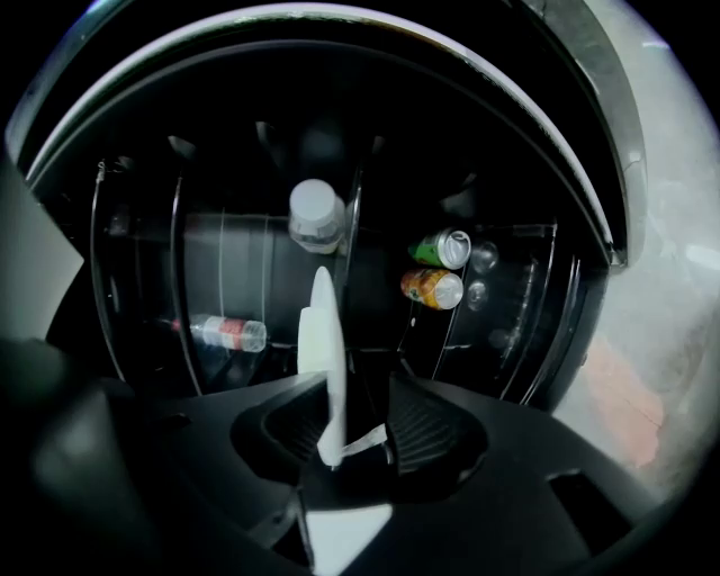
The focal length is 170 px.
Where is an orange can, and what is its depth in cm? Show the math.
Pixel: (431, 287)
Edges: (431, 269), (431, 308)
Size in pixels = 308 - 269 = 39 px
Physical size ≈ 5.8 cm
Distance from the camera = focal length × physical size / size in pixels = 170 × 5.8 / 39 = 25.3 cm
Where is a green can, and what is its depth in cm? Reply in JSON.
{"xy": [440, 249], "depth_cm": 21.9}
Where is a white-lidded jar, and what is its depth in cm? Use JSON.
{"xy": [315, 214], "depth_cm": 13.3}
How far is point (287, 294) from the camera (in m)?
0.338
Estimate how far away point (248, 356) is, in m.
0.304
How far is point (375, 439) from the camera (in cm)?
16.7
